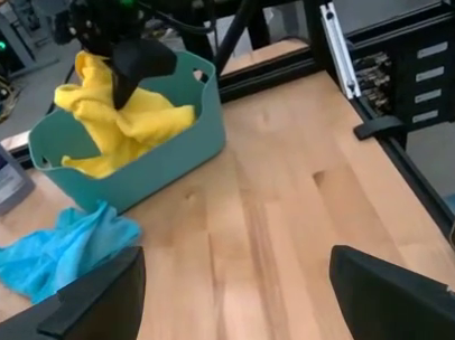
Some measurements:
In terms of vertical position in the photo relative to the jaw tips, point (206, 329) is further down.
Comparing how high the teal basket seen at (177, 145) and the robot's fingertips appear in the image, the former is higher.
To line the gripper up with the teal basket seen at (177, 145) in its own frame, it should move 48mm to the left and 40mm down.
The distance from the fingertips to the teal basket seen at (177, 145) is 418mm.
